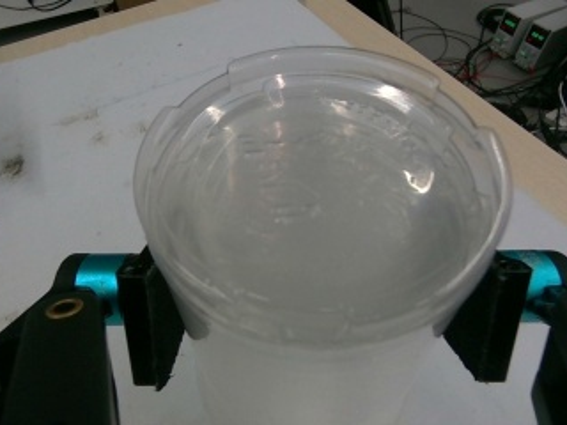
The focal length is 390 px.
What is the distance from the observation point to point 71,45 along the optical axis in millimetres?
423

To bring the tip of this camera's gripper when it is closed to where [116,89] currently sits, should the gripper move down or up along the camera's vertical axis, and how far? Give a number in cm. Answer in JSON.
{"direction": "up", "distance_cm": 12.8}

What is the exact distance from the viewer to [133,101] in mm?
357

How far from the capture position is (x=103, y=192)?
291mm

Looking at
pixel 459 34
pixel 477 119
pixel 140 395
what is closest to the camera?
pixel 140 395

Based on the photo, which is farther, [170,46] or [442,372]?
[170,46]

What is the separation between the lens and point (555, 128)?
1200 mm

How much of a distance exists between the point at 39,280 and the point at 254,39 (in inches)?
12.35

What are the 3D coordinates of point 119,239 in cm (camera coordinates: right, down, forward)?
(-11.5, 1.9, 26.5)

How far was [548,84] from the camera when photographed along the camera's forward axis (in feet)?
4.123

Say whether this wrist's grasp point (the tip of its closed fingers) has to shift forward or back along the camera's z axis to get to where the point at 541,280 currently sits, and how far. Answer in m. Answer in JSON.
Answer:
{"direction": "back", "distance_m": 0.035}

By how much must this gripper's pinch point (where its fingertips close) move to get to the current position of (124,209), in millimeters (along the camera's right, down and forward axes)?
(-121, -8, 167)

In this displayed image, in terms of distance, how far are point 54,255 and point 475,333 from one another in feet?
0.872

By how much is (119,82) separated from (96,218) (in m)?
0.170

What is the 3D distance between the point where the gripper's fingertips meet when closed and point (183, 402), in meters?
0.141

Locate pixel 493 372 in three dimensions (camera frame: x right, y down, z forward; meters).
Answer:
(0.044, 0.034, 0.083)

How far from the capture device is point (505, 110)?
4.172ft

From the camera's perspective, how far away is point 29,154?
1.047 feet

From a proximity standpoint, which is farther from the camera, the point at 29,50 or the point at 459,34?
the point at 459,34

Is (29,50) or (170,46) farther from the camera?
(29,50)

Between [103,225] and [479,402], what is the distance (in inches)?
10.06

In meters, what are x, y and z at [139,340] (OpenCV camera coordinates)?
(-0.029, 0.026, 0.076)

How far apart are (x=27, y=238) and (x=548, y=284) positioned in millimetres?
304

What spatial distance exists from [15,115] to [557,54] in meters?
1.631

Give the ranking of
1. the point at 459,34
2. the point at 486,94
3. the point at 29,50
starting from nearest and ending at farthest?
1. the point at 29,50
2. the point at 486,94
3. the point at 459,34

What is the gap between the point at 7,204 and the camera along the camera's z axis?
0.942 feet

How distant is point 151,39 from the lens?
42.3 centimetres
